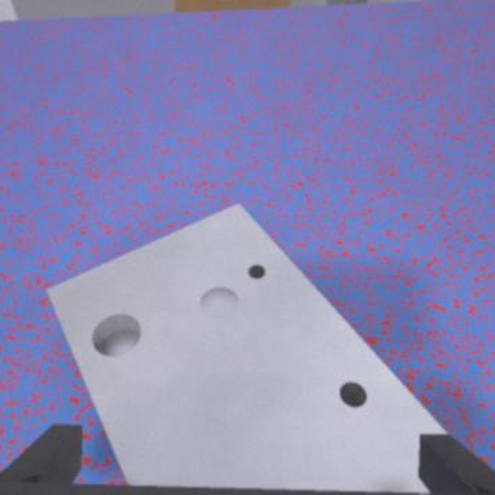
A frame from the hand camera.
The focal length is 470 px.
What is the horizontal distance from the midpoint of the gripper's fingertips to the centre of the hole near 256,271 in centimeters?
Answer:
Around 9 cm
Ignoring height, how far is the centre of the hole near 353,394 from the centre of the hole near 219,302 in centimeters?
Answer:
Around 7 cm
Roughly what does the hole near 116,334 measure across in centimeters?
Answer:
Around 2 cm
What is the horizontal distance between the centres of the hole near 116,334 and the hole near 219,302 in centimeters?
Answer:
Around 5 cm
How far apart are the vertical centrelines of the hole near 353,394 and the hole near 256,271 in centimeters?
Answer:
Around 7 cm
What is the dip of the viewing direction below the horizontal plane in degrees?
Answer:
Around 49 degrees
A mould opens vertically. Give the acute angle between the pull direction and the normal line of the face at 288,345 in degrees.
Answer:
Around 0 degrees
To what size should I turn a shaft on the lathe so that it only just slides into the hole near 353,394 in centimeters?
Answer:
Around 1 cm
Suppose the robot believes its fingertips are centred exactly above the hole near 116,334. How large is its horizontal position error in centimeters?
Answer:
Around 8 cm
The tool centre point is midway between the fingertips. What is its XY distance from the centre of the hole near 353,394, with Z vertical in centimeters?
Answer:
Around 5 cm
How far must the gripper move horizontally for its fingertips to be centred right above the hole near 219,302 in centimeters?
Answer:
Around 7 cm
